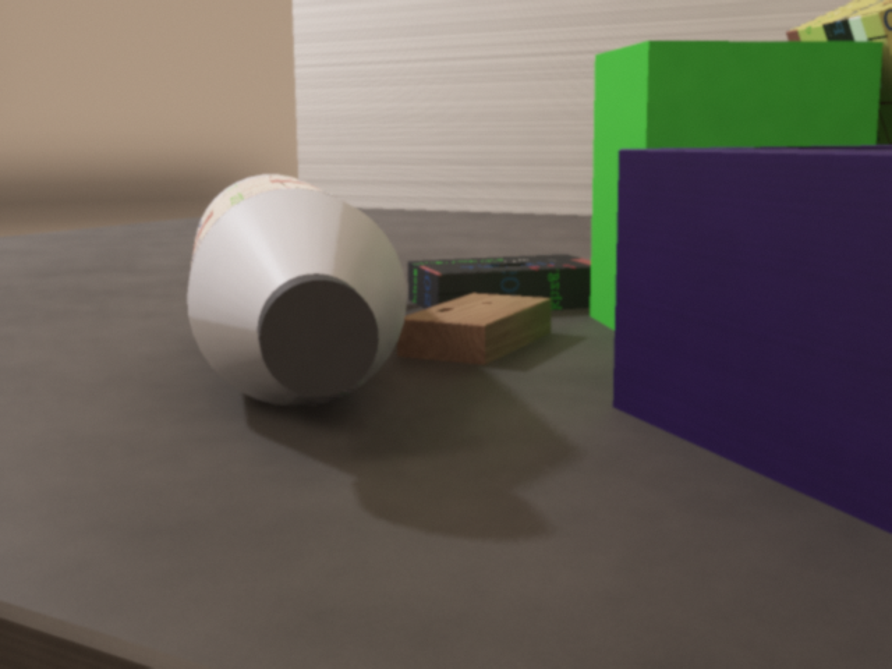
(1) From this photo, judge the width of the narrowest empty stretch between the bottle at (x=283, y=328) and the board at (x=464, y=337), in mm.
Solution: 12 mm
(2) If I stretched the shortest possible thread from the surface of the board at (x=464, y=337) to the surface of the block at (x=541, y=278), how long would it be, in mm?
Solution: 29 mm
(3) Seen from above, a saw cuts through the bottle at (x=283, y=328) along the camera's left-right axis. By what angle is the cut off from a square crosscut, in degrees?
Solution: 12 degrees
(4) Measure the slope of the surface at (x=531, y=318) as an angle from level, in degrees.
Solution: 90 degrees
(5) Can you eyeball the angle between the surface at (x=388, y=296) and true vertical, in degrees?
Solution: 6 degrees
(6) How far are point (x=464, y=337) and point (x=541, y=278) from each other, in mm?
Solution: 123 mm
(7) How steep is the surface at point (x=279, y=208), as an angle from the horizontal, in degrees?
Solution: 28 degrees
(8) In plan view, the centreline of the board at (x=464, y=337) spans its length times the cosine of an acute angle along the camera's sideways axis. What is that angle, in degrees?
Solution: 64 degrees
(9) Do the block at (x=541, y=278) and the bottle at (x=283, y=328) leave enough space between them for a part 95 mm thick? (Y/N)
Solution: N
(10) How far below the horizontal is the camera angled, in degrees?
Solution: 11 degrees
